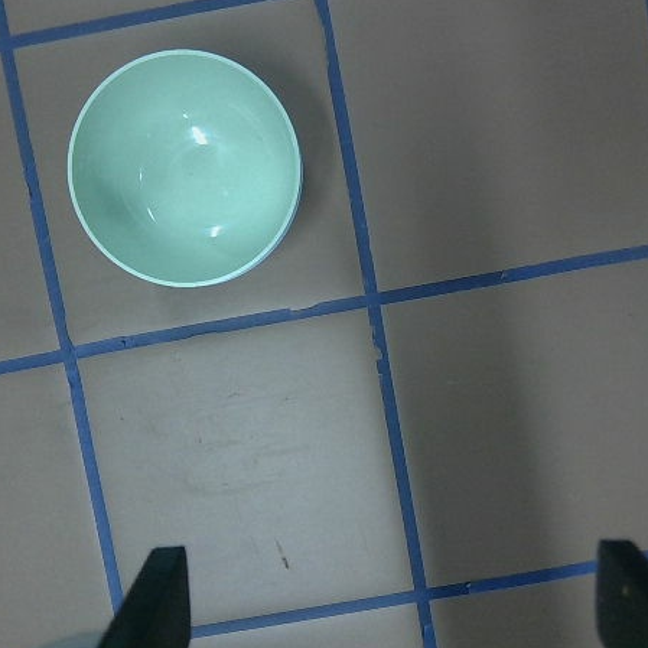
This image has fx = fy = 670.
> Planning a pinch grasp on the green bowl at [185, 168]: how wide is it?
15.1 cm
